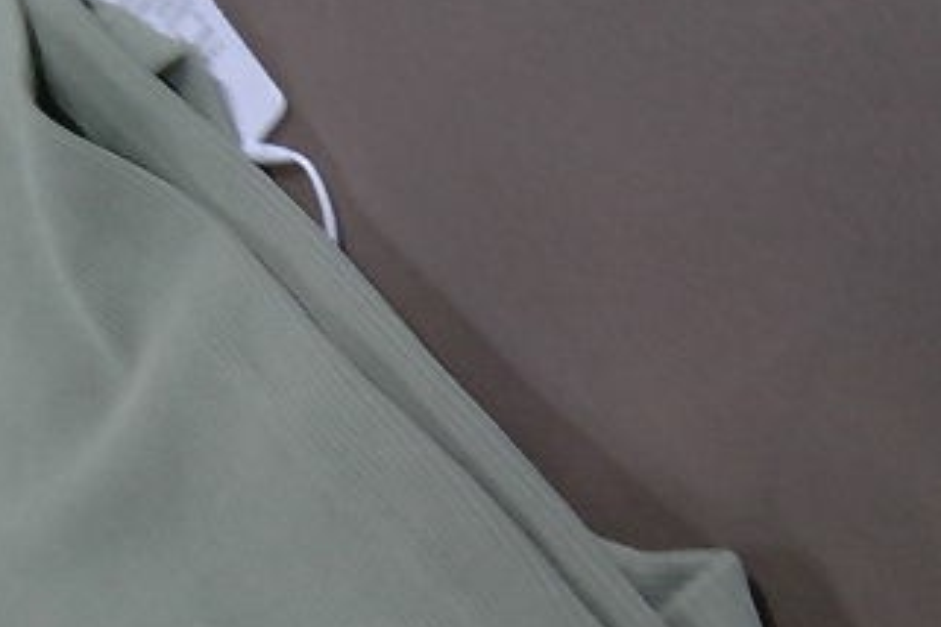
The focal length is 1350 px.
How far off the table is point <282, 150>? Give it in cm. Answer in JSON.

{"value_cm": 0.0}

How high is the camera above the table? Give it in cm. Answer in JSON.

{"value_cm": 22.3}

